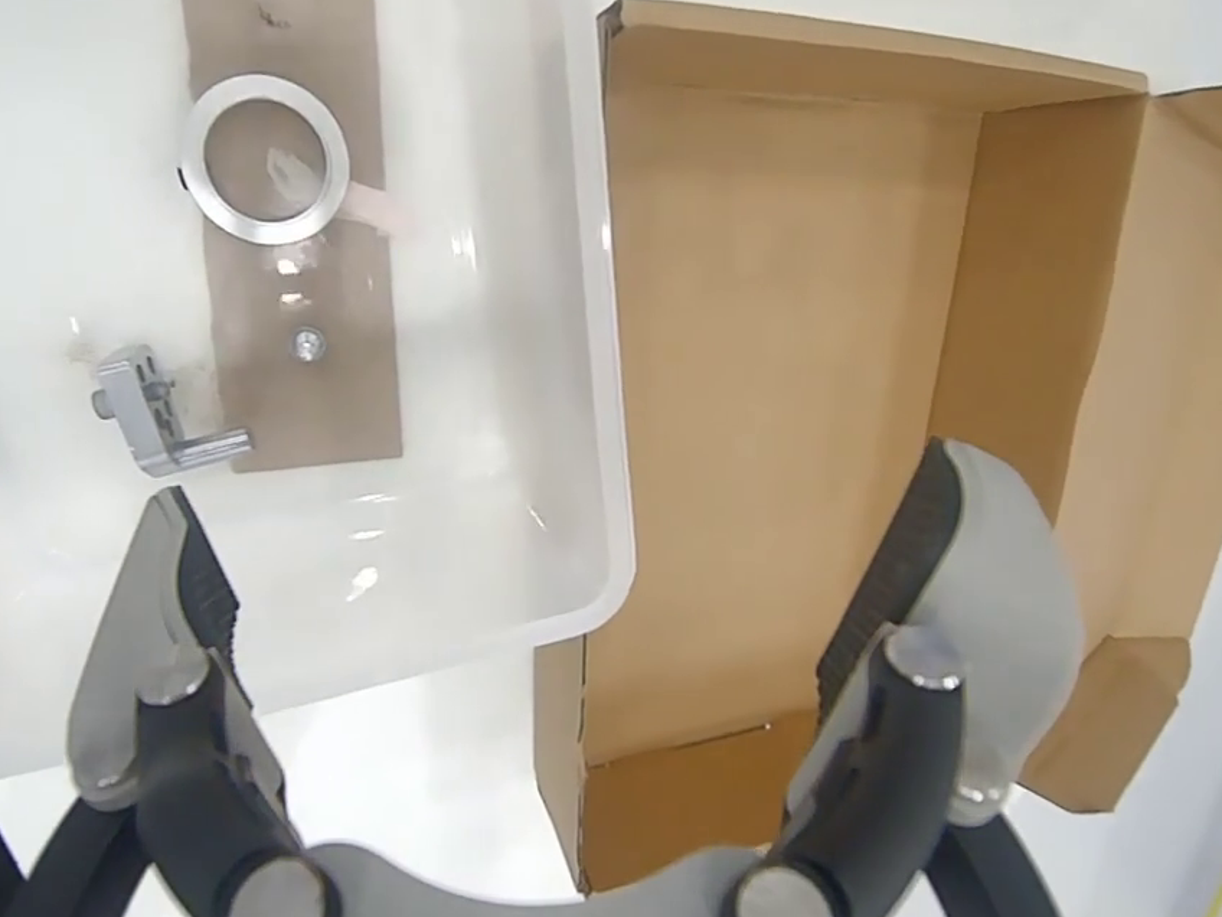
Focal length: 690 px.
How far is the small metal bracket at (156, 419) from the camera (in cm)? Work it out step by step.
Physical span ≈ 4.6 cm
Opposite edges: (95, 368), (211, 465)
Span in the image = √((211 - 95)² + (465 - 368)²) = 151 px
Depth = focal length · physical span / span in the image = 690 · 4.6 / 151 = 21.0 cm
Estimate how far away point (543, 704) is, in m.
0.30
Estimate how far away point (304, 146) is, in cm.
22.0
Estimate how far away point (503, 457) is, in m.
0.28
